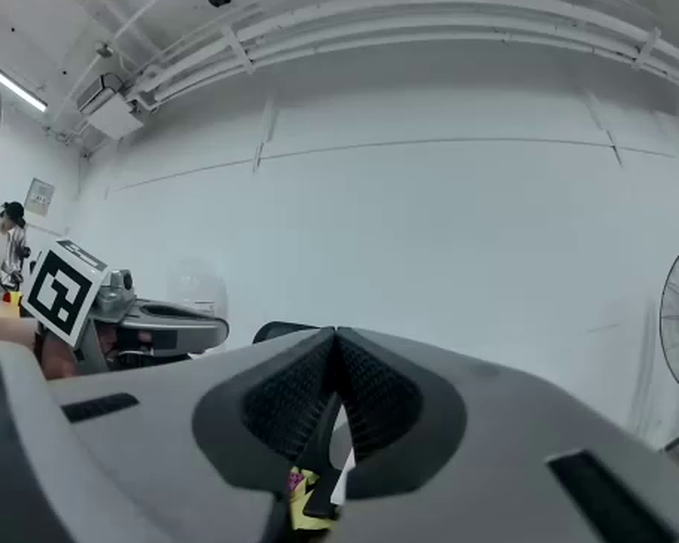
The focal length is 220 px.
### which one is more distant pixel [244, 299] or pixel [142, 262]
Pixel [142, 262]

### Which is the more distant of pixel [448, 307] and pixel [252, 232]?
Pixel [252, 232]

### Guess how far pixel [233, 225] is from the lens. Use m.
Approx. 1.41 metres

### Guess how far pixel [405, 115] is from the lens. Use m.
Approx. 1.17 metres

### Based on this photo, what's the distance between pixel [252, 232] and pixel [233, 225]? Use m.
Approx. 0.19 metres

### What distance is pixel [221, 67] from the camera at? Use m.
Approx. 1.15 metres

